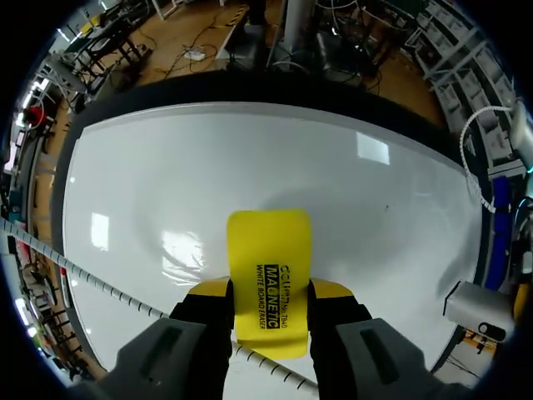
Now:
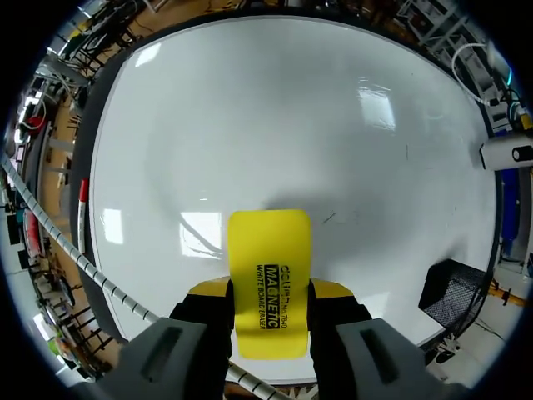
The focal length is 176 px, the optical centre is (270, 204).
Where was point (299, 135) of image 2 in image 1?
hidden
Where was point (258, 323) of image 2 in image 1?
moved
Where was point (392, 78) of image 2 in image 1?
[342, 231]
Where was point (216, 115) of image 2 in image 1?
[131, 277]
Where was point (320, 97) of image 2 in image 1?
hidden
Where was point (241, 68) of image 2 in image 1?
[144, 227]
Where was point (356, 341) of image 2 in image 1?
on the gripper
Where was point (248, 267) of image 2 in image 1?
moved
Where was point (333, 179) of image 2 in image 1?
hidden
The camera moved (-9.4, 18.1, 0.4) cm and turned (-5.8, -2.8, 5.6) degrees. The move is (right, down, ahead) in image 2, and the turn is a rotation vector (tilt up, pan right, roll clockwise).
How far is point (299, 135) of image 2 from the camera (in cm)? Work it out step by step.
Match in image 1: hidden, so can't triangulate
Depth by eye ~ 16.0 cm
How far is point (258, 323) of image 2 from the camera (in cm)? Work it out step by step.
Match in image 1: it moved, so can't triangulate
Depth by eye ~ 8.8 cm
